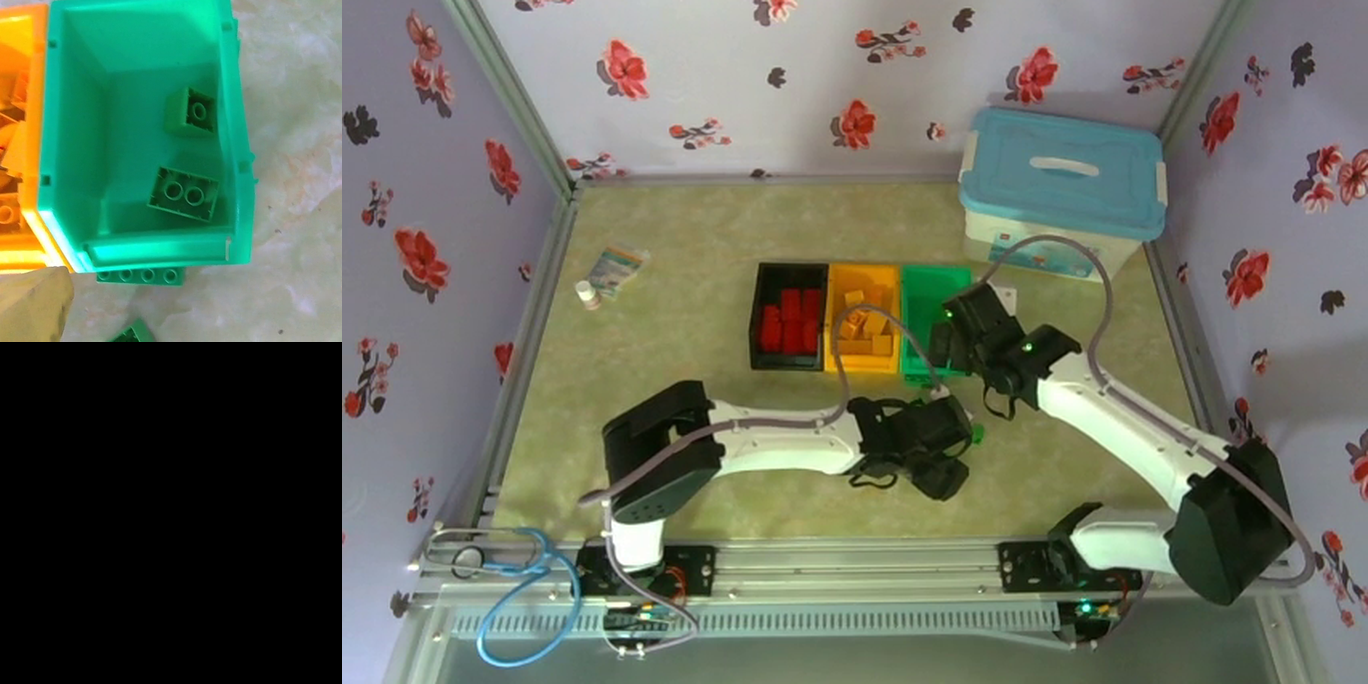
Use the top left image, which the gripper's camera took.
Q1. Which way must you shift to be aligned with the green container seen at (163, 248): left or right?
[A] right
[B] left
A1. [B] left

